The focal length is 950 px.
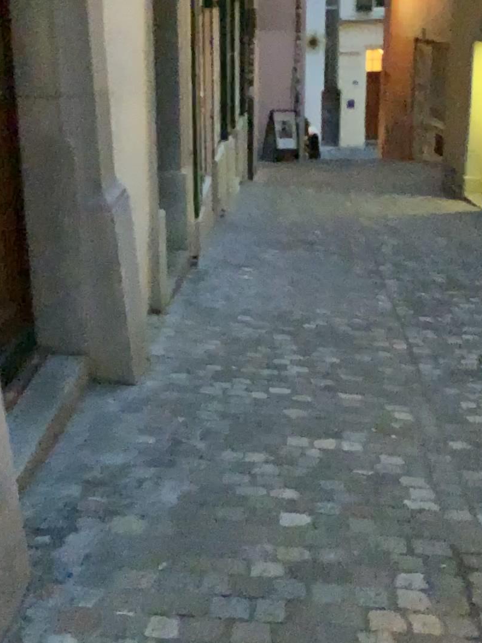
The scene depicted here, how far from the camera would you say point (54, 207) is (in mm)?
3827

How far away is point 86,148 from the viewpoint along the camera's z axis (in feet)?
12.5

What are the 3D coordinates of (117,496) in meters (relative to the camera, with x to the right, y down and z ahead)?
(-0.40, 0.57, 3.09)

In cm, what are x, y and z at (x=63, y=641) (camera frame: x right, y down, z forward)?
(-43, 77, 232)

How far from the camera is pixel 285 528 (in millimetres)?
2936

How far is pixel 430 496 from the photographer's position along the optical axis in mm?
3216

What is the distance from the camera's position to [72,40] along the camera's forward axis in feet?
12.0

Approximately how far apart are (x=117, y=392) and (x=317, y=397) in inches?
33.7

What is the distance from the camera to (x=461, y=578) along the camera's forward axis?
2.70 meters

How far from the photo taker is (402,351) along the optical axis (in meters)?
4.86

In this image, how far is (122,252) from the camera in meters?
4.12

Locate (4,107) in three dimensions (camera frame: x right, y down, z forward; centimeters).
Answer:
(-93, -84, 366)

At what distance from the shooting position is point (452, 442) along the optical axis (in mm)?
3708
